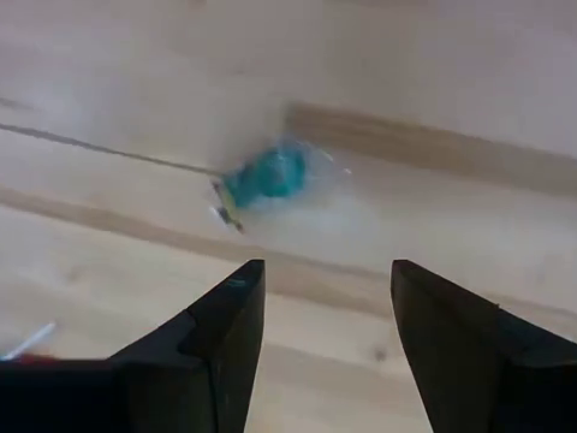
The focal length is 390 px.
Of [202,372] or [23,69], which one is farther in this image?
[23,69]

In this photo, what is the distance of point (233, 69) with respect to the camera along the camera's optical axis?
179 millimetres

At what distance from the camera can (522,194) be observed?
0.17m

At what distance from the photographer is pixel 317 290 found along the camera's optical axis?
0.20 metres

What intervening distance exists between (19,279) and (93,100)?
0.12 m

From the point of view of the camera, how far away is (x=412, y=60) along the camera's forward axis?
16.5 cm

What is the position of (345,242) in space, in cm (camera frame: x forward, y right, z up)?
(19.4, 2.9, -1.3)

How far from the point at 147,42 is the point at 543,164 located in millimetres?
188

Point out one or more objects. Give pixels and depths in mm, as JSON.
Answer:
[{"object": "blue wrapped candy", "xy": [267, 178], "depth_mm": 191}]

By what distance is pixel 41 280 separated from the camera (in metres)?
0.23

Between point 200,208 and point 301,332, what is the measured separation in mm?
86

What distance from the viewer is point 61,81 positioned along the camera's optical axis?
0.20m

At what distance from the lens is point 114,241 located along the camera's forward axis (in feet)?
0.71

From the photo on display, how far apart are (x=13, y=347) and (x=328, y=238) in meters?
0.22

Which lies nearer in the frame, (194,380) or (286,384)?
(194,380)

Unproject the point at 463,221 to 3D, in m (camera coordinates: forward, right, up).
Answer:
(0.181, 0.082, -0.003)

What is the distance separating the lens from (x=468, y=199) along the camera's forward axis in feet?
0.58

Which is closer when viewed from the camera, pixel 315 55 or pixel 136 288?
pixel 315 55
